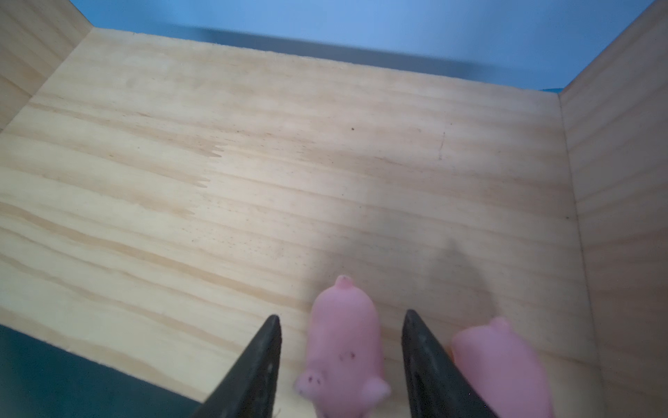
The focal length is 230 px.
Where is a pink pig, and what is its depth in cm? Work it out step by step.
Pixel: (342, 382)
Edge pixels: (306, 354), (381, 342)
Span in the image = √((381 − 306)² + (354 − 342)²) = 76 px
Real span ≈ 2.8 cm
Distance = focal length × real span ÷ span in the image = 230 × 2.8 ÷ 76 = 8.5 cm
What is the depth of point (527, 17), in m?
0.22
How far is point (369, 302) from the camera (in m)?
0.10
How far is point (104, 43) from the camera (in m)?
0.19
